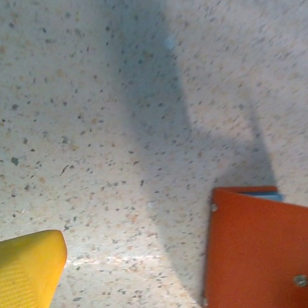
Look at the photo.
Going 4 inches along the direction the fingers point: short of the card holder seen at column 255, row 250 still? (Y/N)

N

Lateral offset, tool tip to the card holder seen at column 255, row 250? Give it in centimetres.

4.6 centimetres right

